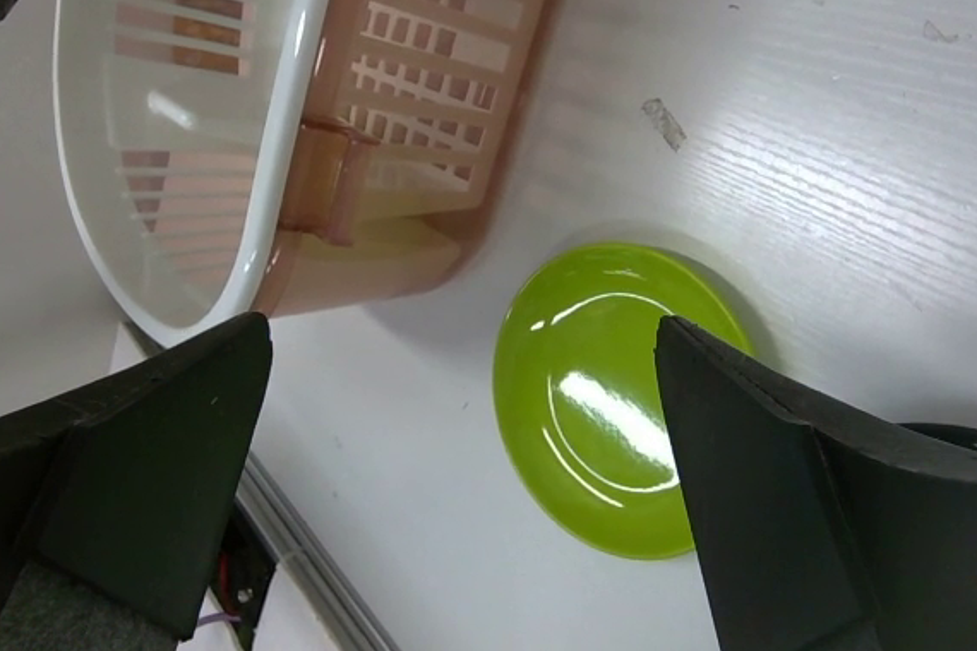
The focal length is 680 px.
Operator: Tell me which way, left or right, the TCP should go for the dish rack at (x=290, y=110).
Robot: Looks like left.
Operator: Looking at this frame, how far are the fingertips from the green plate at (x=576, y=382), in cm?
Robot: About 21.3 cm straight-line.
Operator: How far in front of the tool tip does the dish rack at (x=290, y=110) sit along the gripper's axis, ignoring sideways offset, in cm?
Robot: The dish rack at (x=290, y=110): 11.9 cm.
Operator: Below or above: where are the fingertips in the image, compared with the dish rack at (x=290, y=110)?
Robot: The fingertips appear below the dish rack at (x=290, y=110) in the image.
